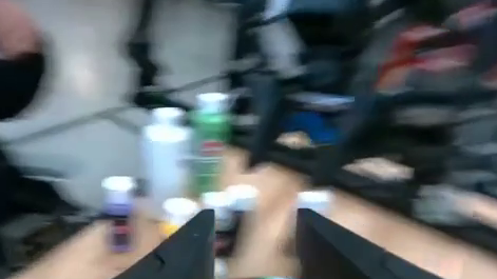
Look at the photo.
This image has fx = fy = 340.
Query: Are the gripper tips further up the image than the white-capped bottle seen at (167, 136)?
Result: no
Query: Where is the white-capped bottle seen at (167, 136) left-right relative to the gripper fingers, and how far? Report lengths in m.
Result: left by 0.079
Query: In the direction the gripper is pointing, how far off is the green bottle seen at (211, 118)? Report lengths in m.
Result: 0.388
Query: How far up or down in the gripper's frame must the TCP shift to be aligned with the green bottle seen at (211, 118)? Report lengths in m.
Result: down by 0.057
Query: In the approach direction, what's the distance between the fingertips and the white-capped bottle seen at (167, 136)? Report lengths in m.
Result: 0.319
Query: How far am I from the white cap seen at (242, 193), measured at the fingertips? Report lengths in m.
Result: 0.306
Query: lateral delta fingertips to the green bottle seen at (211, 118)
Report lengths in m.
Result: left by 0.025
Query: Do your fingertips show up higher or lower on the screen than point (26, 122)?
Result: lower
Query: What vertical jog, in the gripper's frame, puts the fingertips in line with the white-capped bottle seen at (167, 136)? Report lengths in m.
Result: down by 0.064
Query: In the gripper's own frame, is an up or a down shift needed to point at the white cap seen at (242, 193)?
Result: down
